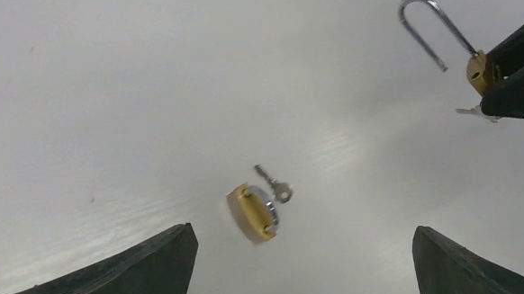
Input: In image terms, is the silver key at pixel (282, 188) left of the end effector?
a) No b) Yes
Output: b) Yes
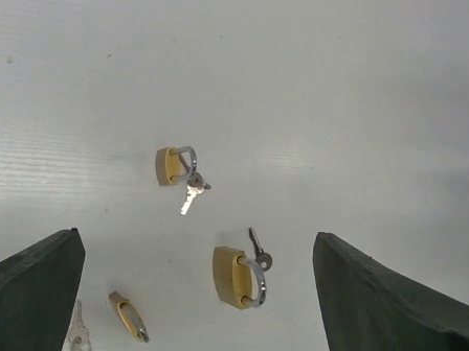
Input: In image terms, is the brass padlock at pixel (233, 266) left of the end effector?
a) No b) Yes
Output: a) No
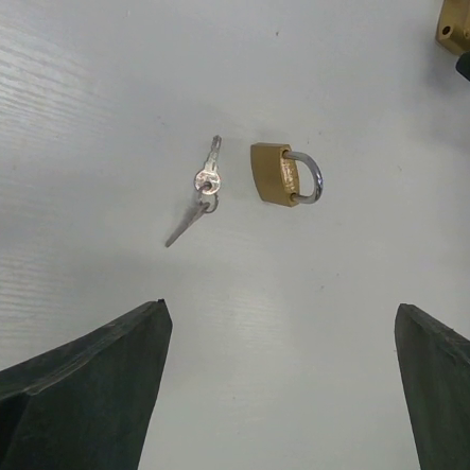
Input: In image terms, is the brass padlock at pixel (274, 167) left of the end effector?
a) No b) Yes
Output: b) Yes
